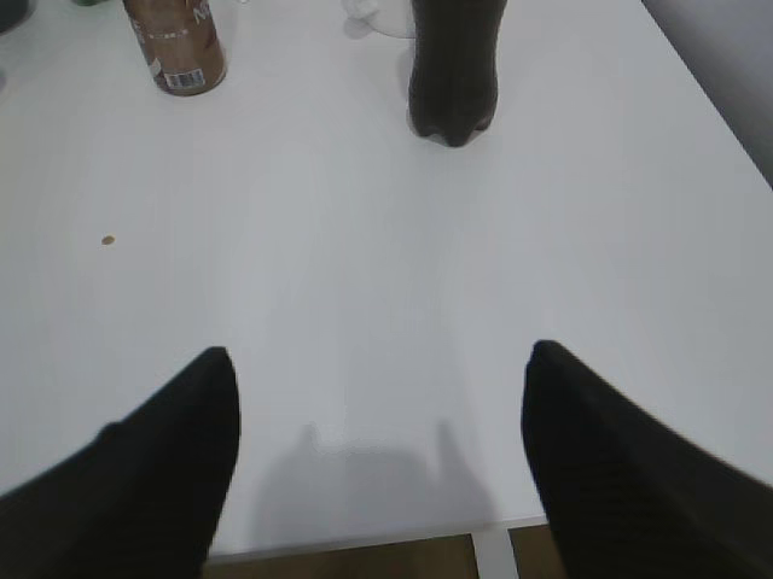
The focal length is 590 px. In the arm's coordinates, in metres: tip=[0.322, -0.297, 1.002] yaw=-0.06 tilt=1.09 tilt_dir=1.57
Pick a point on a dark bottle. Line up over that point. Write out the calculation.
Dark bottle: at (453, 68)
Where the gripper would land: (418, 568)
Error right in the picture ~ 0.036 m
Error up in the picture ~ 0.252 m
Picture right, in the arm's axes = (cos(yaw), sin(yaw)) = (cos(-0.06), sin(-0.06)) = (0.998, -0.060)
Picture up, in the arm's axes = (-sin(yaw), cos(yaw)) = (0.060, 0.998)
Move = error right * picture right + error up * picture up = 0.036 * (0.998, -0.060) + 0.252 * (0.060, 0.998) = (0.051, 0.249) m
Target = tip + move = (0.322, -0.297) + (0.051, 0.249) = (0.373, -0.048) m
Distance to move = sqrt(0.051**2 + 0.249**2) = 0.254 m
Lined up to begin with (within 0.02 m)? 0.254 >= 0.02, so no
